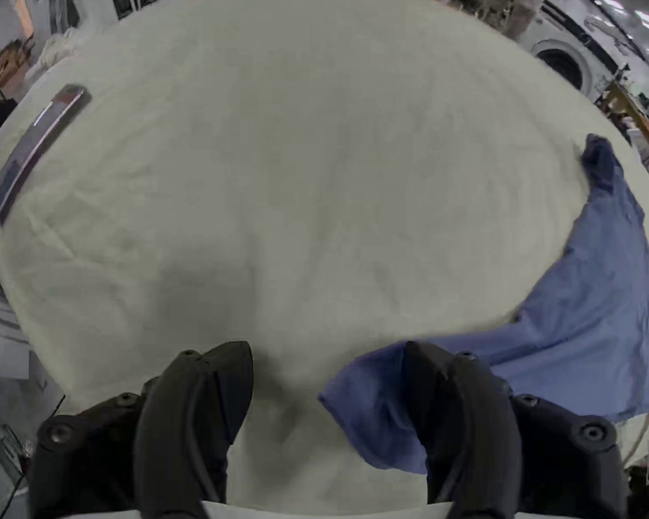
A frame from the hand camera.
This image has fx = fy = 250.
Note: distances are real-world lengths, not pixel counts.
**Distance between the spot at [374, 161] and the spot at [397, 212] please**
0.037 metres

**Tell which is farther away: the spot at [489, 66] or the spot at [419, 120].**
the spot at [489, 66]

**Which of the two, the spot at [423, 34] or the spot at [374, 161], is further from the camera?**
the spot at [423, 34]

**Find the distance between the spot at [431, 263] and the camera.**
0.139 metres

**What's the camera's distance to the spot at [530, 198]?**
0.165 metres

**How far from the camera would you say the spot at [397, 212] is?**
0.144 metres

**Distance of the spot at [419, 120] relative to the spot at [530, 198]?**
0.123 metres

